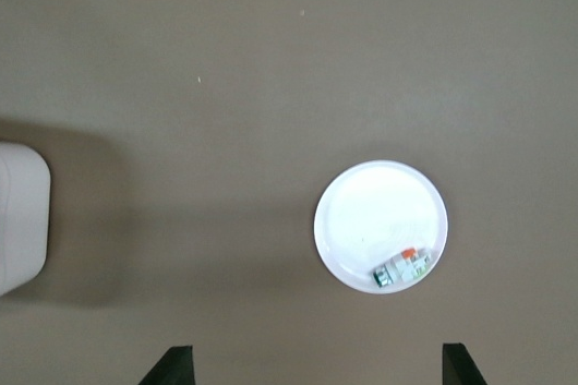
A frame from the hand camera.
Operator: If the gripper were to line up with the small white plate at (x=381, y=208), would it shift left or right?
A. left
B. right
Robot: B
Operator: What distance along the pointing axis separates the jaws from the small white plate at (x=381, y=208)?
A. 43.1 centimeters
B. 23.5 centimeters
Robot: A
